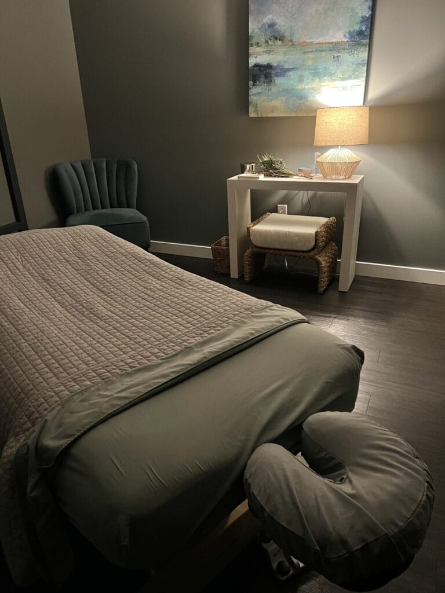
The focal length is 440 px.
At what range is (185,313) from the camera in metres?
1.58

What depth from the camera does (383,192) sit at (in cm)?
310

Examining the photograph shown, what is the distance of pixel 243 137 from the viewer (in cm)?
340

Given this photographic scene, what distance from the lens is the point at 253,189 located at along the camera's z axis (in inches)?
128

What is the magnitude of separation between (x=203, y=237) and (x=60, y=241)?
5.69 feet

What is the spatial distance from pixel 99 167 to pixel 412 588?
3.58 meters

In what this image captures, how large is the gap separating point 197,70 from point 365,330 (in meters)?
2.33

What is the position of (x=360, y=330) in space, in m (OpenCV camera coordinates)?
(0.81, 0.20, 2.57)

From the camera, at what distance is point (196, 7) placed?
10.4 feet

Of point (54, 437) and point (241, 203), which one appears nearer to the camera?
point (54, 437)

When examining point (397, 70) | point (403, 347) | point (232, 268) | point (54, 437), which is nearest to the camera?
point (54, 437)

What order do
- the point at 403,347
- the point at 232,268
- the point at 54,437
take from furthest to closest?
the point at 232,268 → the point at 403,347 → the point at 54,437

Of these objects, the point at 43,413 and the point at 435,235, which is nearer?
the point at 43,413

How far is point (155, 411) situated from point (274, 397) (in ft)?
1.07

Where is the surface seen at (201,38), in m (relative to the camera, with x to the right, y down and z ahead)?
(-0.16, -1.92, 3.25)

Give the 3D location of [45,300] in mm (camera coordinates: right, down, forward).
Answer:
(-699, 17, 1729)

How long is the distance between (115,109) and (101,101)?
0.51 ft

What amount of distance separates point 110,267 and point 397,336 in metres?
1.63

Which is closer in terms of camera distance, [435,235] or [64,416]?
[64,416]

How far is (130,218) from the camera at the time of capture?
353 centimetres

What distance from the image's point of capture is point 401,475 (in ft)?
3.19

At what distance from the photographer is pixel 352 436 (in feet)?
3.58

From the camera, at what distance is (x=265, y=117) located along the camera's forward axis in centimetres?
326
